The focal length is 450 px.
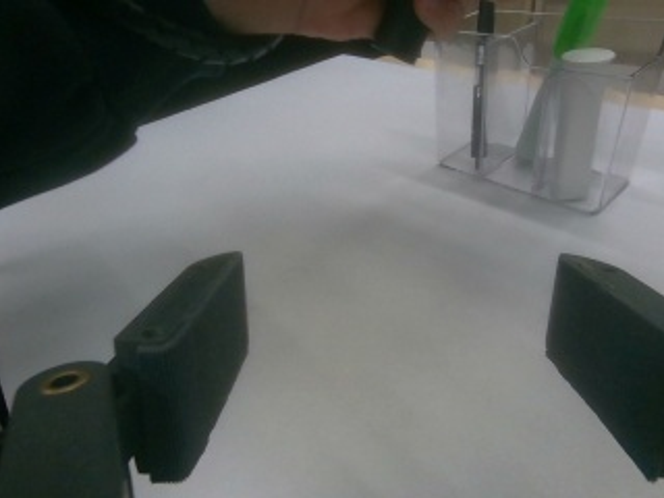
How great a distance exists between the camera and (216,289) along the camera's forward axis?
0.275 ft

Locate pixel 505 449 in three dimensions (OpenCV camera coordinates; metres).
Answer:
(0.067, 0.077, 0.169)

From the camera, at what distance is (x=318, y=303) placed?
0.815 ft

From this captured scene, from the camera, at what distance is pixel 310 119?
468 millimetres

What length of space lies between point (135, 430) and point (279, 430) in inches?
5.20

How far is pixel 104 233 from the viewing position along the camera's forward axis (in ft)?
1.11

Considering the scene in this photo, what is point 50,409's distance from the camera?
0.196 feet

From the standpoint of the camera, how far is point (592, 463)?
159 millimetres

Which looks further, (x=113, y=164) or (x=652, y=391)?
(x=113, y=164)

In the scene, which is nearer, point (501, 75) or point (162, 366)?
point (162, 366)

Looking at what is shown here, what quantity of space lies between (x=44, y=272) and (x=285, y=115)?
275 mm

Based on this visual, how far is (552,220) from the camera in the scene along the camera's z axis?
277 millimetres

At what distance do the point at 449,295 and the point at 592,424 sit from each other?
0.09m

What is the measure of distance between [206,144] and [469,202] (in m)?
0.27

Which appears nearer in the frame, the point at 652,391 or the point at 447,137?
the point at 652,391

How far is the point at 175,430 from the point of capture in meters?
0.07

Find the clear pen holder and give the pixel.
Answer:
[548, 115]

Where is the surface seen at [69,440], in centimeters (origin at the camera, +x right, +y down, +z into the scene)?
(-3.0, 2.2, 5.4)
